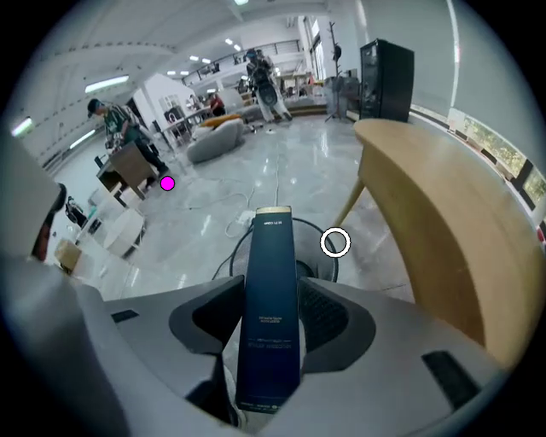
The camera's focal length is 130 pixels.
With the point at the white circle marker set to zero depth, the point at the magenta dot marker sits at ninety centimetres.
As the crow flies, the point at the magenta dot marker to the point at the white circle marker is two hundred centimetres.
